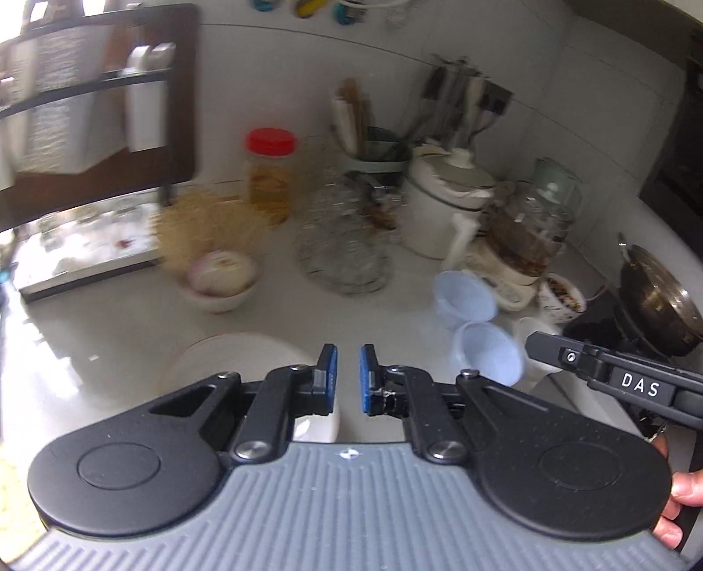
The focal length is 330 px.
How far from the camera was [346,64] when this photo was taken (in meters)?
0.56

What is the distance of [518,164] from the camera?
3.677 feet

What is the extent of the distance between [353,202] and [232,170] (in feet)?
0.92

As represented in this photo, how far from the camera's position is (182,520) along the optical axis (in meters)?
0.04

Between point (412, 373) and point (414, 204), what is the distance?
1.825 ft

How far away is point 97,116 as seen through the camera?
278mm

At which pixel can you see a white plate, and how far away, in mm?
(237, 356), 369 mm

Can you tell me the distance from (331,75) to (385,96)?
149 millimetres

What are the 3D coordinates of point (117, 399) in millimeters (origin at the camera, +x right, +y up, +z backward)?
(-276, -147, -297)

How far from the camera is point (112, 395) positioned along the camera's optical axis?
0.975 feet

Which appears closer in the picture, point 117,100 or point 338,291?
point 117,100

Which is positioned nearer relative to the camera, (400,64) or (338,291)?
(338,291)

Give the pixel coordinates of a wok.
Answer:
[659,299]

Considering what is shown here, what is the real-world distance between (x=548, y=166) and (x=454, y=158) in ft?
1.48

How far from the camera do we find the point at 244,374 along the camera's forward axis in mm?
370

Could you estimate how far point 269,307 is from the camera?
47.2cm

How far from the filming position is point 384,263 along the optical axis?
2.020ft

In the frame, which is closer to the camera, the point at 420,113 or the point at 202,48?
the point at 202,48

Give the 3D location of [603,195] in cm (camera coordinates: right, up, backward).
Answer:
(86.6, 27.4, -86.7)
